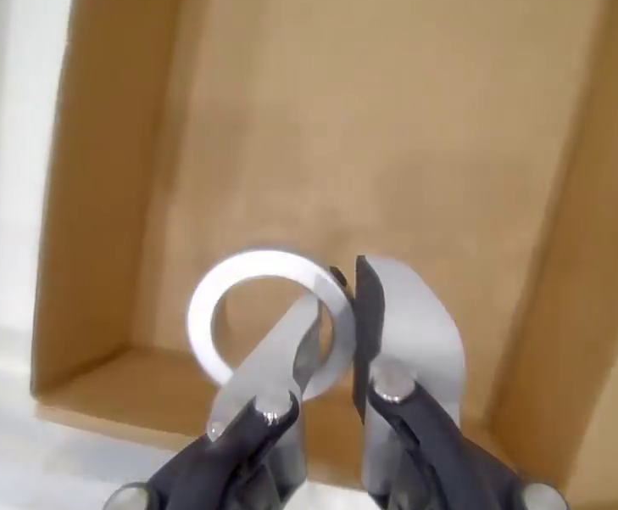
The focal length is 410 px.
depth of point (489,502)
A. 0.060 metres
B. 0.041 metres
A

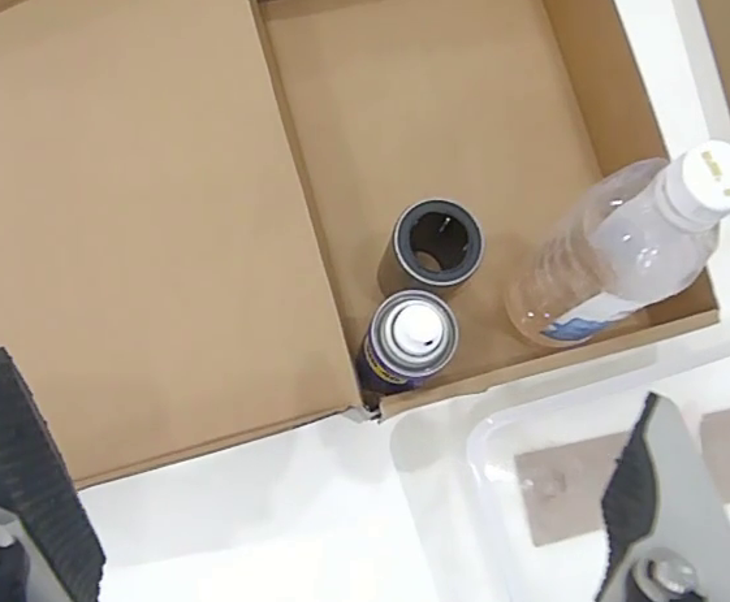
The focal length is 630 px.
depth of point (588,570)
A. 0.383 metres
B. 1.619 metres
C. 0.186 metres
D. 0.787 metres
A

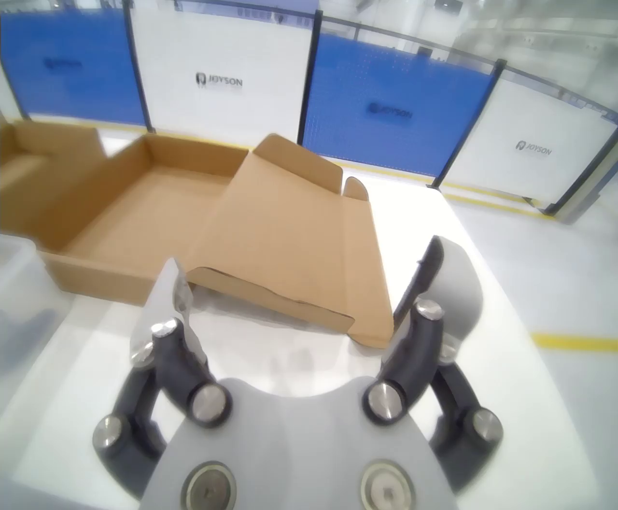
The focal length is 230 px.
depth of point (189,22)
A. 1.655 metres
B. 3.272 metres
A

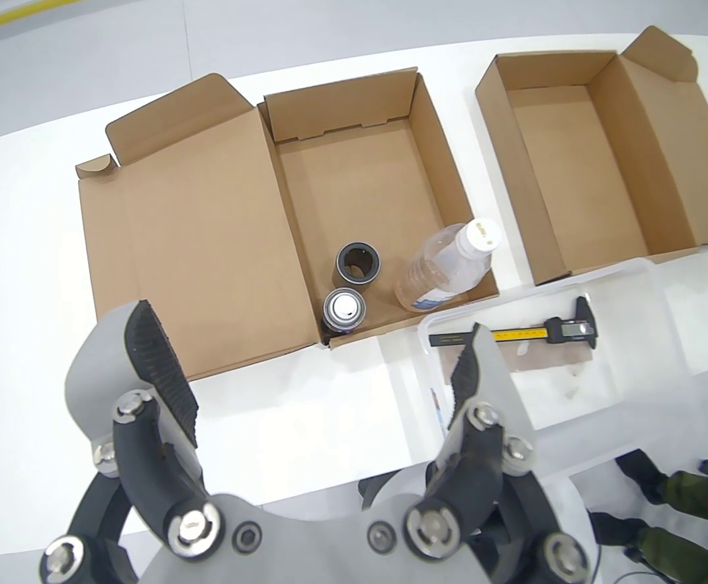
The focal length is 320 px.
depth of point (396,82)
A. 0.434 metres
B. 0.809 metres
A

